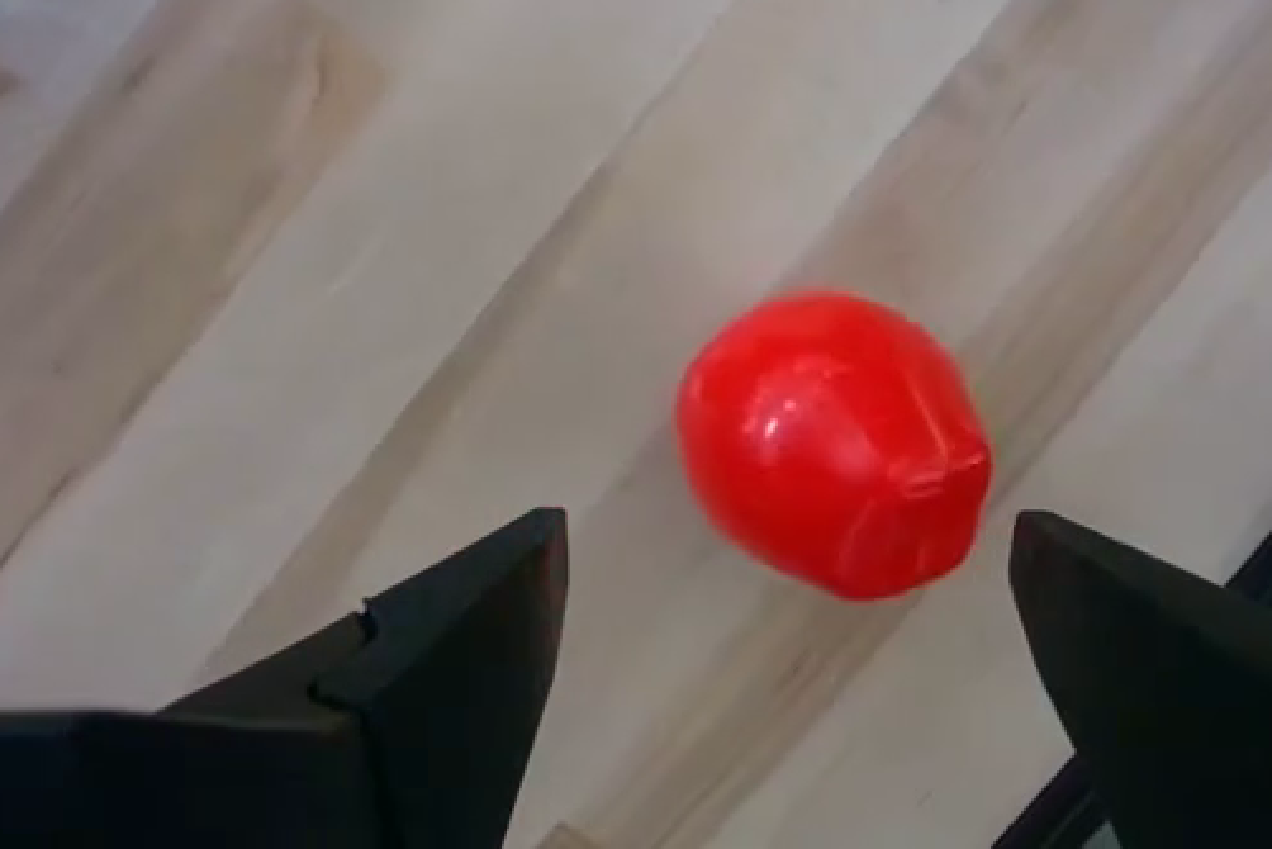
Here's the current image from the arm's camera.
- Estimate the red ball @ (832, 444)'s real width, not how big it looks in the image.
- about 2 inches
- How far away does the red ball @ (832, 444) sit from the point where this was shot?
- about 5 inches
